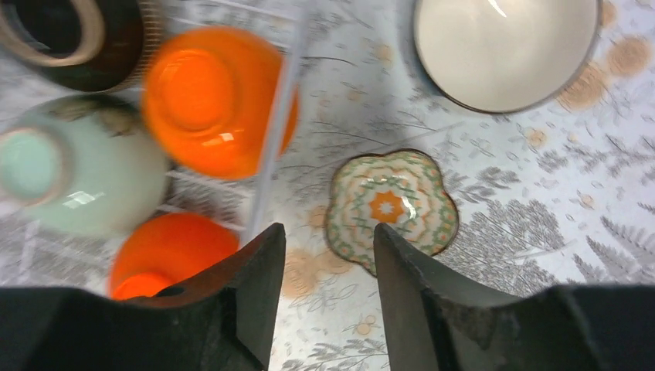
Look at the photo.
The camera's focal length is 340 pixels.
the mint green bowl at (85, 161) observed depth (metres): 0.221
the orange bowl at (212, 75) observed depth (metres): 0.206
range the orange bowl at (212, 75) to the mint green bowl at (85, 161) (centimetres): 10.6
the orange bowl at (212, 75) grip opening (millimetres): 83
